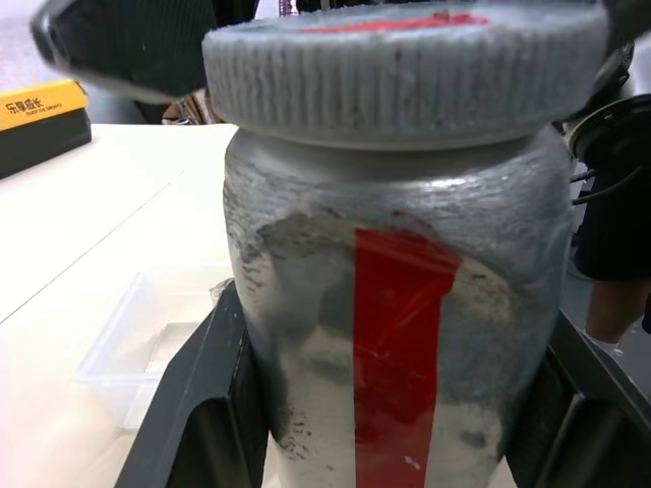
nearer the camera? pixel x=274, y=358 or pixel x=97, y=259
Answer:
Pixel x=274, y=358
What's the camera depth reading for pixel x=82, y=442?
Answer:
20 cm
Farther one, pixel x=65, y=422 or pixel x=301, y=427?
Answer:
Pixel x=65, y=422
